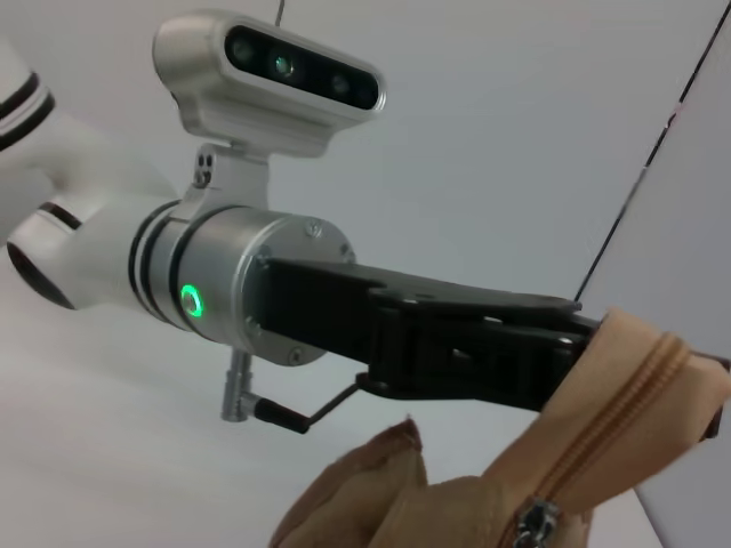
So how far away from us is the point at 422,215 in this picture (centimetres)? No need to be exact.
75 cm
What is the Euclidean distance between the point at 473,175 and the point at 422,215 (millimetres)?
69 mm
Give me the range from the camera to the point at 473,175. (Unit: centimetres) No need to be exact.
72 cm
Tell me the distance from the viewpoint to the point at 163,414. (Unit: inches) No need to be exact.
20 in
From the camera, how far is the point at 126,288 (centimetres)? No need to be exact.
30 cm
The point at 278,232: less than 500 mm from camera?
yes
